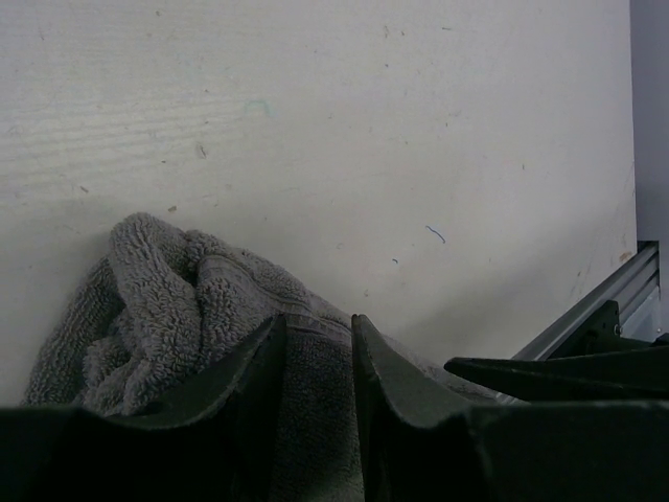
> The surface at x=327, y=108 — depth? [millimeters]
The depth is 222 mm.
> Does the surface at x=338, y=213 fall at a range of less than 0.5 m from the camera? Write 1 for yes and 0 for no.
1
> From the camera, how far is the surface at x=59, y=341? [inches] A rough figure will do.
6 in or so.
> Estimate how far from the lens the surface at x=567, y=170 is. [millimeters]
About 416 mm from the camera.
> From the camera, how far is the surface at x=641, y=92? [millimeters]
Looks like 564 mm.
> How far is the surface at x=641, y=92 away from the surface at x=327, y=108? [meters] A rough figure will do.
About 0.57 m, straight-line.
